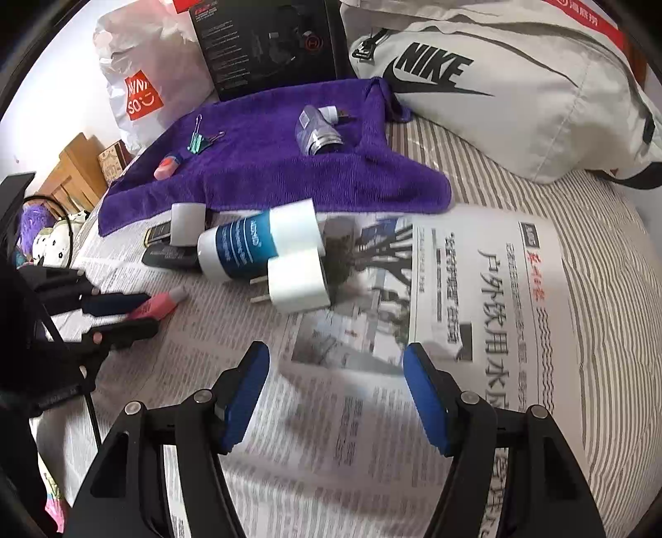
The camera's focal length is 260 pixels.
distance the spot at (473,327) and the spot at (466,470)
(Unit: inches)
Approx. 3.7 inches.
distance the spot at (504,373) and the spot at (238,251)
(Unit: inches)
Approx. 6.4 inches.
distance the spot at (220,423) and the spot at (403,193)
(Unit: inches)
Approx. 6.2 inches.
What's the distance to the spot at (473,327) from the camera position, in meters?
Approx. 0.124 meters.
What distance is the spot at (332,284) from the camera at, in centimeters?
Approx. 15.0 centimeters.
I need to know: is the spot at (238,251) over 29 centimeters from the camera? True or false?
False.
